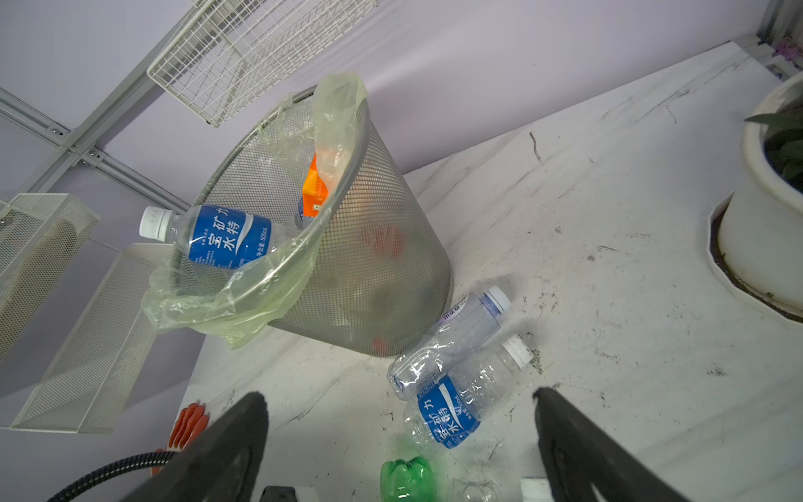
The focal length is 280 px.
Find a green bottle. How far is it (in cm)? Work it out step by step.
Location: (405, 478)
Endpoints: (380, 479), (434, 479)
Size in the image = 434 - 380 = 54 px
Physical size ≈ 6.3 cm
Depth = focal length * physical size / size in the image = 280 * 6.3 / 54 = 32.7 cm
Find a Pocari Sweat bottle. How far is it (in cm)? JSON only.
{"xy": [218, 236], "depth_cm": 29.1}
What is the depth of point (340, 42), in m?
0.45
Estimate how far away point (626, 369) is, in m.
0.30
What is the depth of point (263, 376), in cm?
55.5
